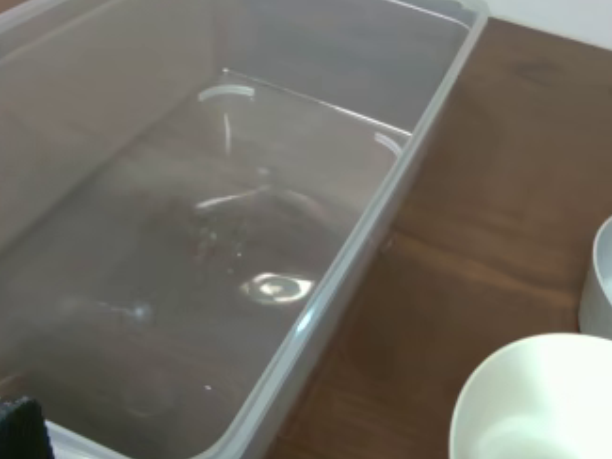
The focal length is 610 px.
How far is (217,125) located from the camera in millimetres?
392

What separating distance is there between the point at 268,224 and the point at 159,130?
0.104 metres

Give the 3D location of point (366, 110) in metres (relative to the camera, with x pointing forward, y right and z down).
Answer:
(0.409, 0.041, -0.080)

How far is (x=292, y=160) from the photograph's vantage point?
0.373m

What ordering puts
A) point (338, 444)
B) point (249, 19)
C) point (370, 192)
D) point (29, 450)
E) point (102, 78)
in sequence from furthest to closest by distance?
point (249, 19)
point (370, 192)
point (102, 78)
point (338, 444)
point (29, 450)

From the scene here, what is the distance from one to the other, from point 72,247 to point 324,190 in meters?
0.140

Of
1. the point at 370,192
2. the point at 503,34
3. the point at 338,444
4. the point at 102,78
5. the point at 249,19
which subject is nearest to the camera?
the point at 338,444

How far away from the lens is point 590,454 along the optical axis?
0.808 feet

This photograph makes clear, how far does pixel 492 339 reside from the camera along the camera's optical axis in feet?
0.954

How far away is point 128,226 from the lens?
1.043 ft

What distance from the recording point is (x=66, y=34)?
299 mm

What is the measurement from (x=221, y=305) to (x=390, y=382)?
8.6 centimetres

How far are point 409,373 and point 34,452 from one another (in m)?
0.197

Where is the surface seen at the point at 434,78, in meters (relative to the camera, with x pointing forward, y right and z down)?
(0.370, 0.078, -0.092)

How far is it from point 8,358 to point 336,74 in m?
0.255

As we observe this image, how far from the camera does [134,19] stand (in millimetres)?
340

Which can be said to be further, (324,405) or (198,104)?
(198,104)

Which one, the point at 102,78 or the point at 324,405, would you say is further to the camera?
the point at 102,78

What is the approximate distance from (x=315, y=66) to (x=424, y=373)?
0.221m

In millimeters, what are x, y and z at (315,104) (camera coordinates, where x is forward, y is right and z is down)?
(421, 7, -86)

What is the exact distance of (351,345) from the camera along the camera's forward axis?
0.279 meters

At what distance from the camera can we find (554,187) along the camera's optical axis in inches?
15.22

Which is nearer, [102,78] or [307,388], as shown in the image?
[307,388]
